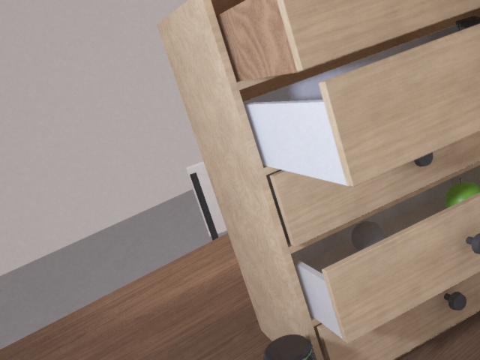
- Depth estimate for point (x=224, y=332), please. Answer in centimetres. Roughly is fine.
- Roughly 102 cm.
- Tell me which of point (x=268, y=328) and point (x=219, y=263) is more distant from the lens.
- Point (x=219, y=263).
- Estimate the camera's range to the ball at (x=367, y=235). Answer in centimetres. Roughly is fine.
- Roughly 83 cm.
